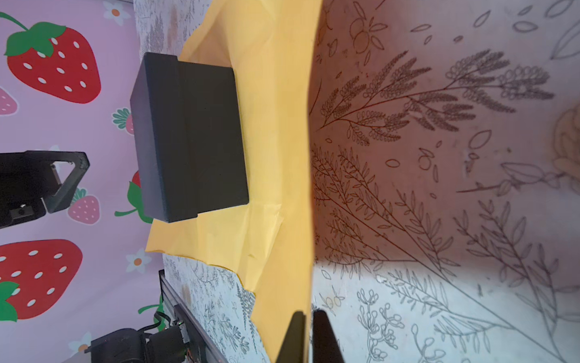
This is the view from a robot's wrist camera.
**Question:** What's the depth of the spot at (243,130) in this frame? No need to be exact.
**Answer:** 0.26 metres.

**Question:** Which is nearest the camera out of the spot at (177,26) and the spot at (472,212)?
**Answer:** The spot at (472,212).

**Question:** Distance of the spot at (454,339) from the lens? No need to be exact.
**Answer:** 0.11 metres.

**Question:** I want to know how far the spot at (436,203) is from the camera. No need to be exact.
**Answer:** 0.11 metres.

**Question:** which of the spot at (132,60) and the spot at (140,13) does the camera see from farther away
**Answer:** The spot at (132,60).

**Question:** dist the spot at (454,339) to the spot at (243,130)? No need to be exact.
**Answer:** 0.22 metres.

